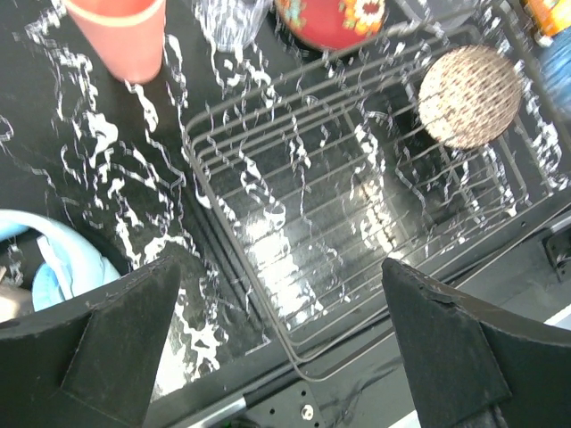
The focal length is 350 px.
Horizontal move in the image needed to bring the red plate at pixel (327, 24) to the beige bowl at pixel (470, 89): right.
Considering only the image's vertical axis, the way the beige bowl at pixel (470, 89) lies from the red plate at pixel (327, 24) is down.
